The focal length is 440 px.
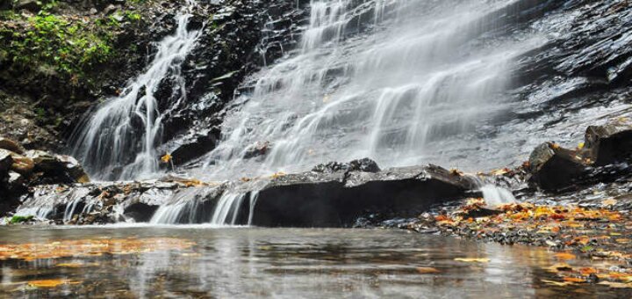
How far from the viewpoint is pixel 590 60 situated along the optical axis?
480 inches

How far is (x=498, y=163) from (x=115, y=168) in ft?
46.3

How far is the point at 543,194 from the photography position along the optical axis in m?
7.57

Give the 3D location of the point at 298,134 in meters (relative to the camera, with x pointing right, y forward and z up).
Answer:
(-0.61, 14.91, 0.49)

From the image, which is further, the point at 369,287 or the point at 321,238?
the point at 321,238

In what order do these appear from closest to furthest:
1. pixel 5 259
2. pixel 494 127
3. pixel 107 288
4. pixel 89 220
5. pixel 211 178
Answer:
pixel 107 288
pixel 5 259
pixel 89 220
pixel 494 127
pixel 211 178

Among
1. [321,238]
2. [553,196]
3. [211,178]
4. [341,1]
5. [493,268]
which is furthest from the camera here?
[341,1]

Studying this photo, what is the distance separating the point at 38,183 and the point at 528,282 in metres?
14.5

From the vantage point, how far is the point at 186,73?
68.6 feet

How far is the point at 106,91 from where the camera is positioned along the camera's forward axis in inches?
810

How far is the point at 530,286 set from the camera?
90.8 inches

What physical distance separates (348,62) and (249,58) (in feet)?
20.9

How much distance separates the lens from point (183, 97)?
19828mm

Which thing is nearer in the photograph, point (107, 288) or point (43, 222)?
point (107, 288)

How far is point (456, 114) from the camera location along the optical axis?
42.2 feet

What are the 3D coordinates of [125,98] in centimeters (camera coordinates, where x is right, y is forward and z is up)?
(-844, 1964, 228)

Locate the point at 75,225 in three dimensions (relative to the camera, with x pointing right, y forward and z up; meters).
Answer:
(-5.21, 9.59, -1.65)

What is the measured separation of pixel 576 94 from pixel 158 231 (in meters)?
10.8

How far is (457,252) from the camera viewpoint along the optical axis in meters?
3.82

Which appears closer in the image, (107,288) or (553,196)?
(107,288)

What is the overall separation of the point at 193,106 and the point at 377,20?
944cm

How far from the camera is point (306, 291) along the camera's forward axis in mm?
2223

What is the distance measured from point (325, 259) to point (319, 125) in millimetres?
11562
